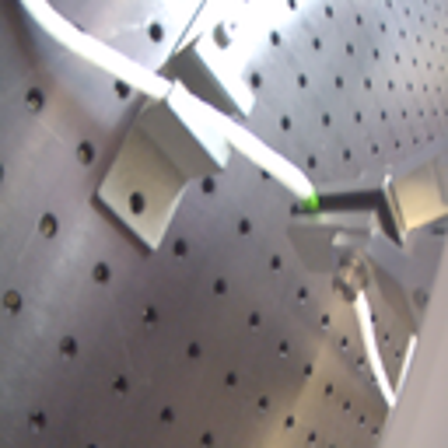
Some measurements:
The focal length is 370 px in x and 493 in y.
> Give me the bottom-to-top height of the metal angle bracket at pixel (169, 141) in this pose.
2.8 centimetres
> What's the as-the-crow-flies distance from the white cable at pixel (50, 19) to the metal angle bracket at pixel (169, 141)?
5.6 centimetres
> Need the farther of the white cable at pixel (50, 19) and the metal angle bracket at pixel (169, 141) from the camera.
the metal angle bracket
